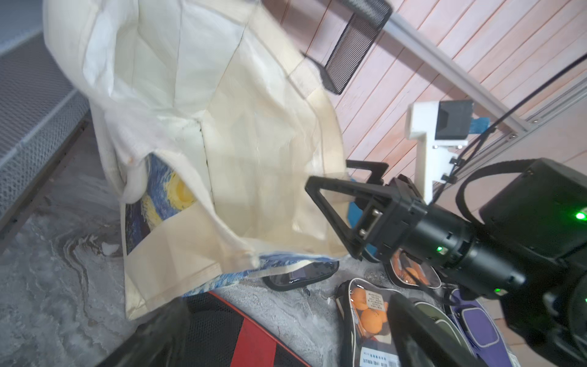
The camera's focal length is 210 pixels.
**Robot, how far forward along the tool axis is the canvas bag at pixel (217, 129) from your fingertips? No need to be exact.**
Along where the gripper points, the separation between its tips and the canvas bag is 303 mm.

**Q: lateral offset of the canvas bag from the end effector's fingertips. No need to be exact.**
The off-center distance of the canvas bag from the gripper centerline is 125 mm to the left.

**in gripper-cam coordinates, is the canvas bag an up move or a down move?**
In the wrist camera image, pointing straight at the canvas bag requires the gripper to move up.

